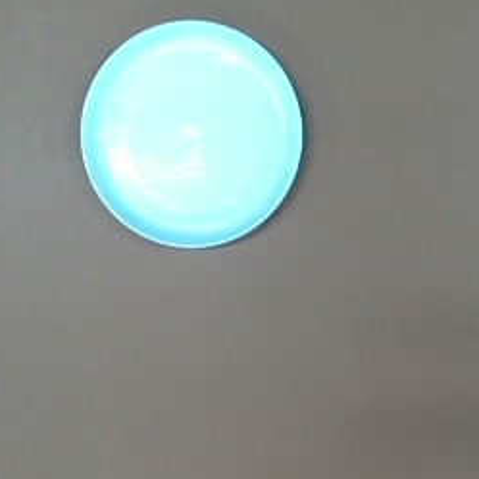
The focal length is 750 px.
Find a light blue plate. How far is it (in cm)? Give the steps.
Pixel: (193, 114)
Endpoints: (191, 22), (191, 247)
Apparent size = 247 - 22 = 225 px
True size: about 18.5 cm
Distance from the camera = focal length * true size / apparent size = 750 * 18.5 / 225 = 61.7 cm
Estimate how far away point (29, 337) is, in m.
0.664
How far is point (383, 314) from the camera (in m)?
0.655
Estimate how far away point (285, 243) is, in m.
0.648
